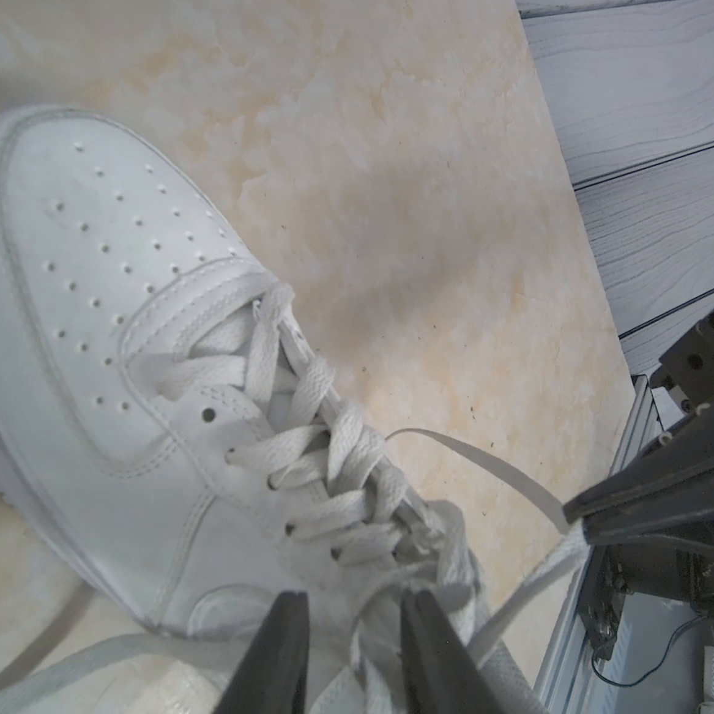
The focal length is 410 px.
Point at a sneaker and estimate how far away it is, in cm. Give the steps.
Position in the image: (156, 421)
Edges: (49, 543), (295, 320)
Size in pixels = √((295 − 49)² + (543 − 320)²) = 332 px
Real size ≈ 9.7 cm
Depth = focal length × real size / size in pixels = 410 × 9.7 / 332 = 12.0 cm
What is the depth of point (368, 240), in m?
0.265
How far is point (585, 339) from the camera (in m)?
0.502
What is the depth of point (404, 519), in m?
0.111
